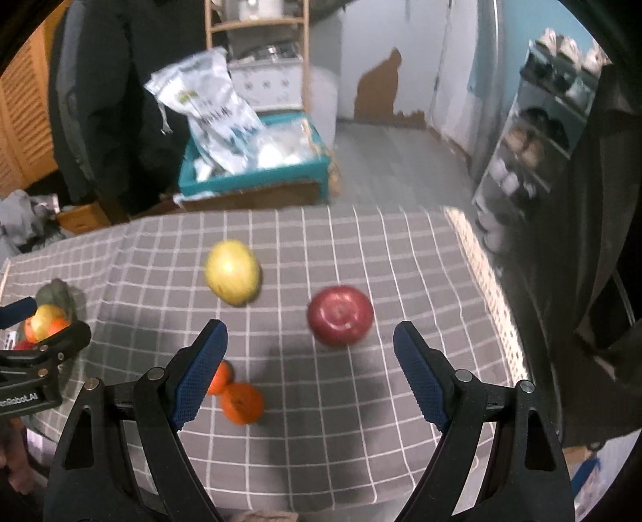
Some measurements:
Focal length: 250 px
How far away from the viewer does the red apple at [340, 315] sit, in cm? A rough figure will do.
25 cm
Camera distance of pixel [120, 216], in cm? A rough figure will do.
79 cm
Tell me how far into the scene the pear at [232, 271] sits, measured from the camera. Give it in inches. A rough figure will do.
11 in
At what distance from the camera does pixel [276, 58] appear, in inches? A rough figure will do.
24 in
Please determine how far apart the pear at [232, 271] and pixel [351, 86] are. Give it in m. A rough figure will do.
1.55 m
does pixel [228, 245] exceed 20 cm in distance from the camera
Yes
